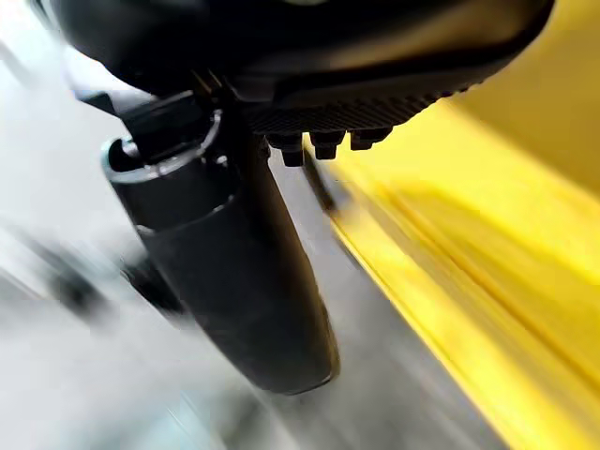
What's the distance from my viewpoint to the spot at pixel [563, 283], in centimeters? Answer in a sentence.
The camera is separated from the spot at pixel [563, 283] by 19.4 cm.

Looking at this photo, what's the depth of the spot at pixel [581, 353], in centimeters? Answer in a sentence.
Relative to the camera, the spot at pixel [581, 353] sits at a depth of 17.4 cm.

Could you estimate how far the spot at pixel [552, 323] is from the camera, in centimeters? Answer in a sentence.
The spot at pixel [552, 323] appears at a camera distance of 18.7 cm.

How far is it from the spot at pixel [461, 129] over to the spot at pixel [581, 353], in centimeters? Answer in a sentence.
Measured point to point, the spot at pixel [461, 129] and the spot at pixel [581, 353] are 21.2 cm apart.

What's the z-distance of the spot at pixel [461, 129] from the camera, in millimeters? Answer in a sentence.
From the viewpoint of this photo, the spot at pixel [461, 129] is 284 mm away.

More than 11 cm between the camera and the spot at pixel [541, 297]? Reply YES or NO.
YES

